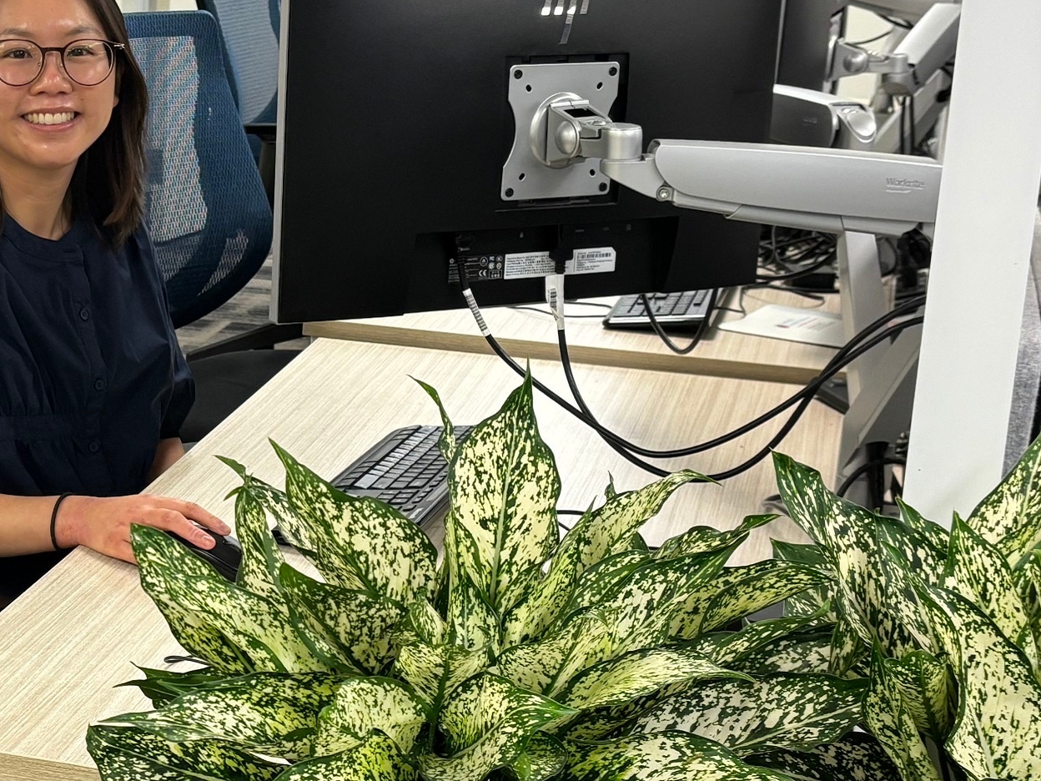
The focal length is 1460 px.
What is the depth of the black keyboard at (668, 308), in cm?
211.7
